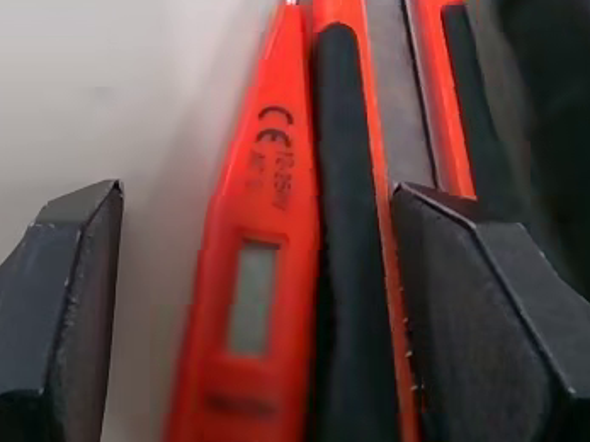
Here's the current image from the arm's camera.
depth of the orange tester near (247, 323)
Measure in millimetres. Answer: 91 millimetres.
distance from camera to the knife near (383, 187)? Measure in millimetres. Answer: 109 millimetres.
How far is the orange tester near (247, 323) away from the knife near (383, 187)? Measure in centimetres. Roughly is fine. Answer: 3 centimetres.
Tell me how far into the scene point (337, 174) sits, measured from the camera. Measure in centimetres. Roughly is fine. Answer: 11 centimetres.
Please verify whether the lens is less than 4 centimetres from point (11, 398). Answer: No.
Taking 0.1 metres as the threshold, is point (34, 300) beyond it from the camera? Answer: No.
